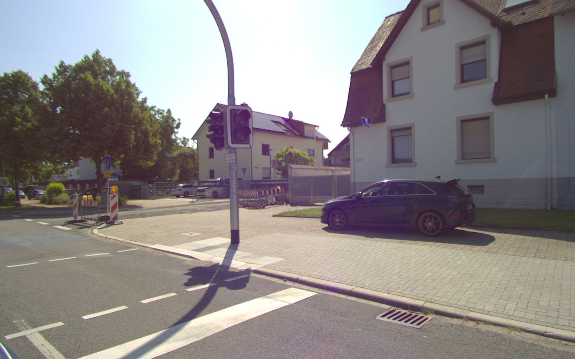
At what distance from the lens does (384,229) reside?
995cm

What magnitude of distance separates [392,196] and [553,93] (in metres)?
7.93

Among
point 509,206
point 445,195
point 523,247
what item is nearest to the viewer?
point 523,247

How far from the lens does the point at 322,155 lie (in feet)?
175

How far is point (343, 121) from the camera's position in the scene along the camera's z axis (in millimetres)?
18602

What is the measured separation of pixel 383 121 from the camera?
671 inches

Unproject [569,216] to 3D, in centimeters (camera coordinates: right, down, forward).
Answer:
(853, 109, 1053)

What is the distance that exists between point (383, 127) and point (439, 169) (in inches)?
134

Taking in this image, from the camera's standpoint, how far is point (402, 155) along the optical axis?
56.3 feet

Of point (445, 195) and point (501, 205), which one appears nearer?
point (445, 195)

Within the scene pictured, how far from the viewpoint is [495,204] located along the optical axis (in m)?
13.5

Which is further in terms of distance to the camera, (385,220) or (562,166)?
(562,166)

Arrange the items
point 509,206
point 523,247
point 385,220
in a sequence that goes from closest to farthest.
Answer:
point 523,247 → point 385,220 → point 509,206

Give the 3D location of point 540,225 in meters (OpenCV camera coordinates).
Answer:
(6.54, 1.16, 9.02)

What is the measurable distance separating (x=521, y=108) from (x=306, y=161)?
16298 mm

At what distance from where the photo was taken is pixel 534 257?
6134 millimetres

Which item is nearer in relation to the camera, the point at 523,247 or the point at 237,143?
the point at 523,247

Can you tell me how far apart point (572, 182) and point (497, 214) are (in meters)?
3.04

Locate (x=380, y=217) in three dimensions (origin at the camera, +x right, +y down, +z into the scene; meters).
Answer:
(2.48, 0.98, 9.30)

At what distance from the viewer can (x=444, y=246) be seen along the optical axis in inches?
285

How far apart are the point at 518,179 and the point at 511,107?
271 cm

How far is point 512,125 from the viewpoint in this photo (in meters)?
13.4

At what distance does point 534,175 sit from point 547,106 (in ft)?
7.96
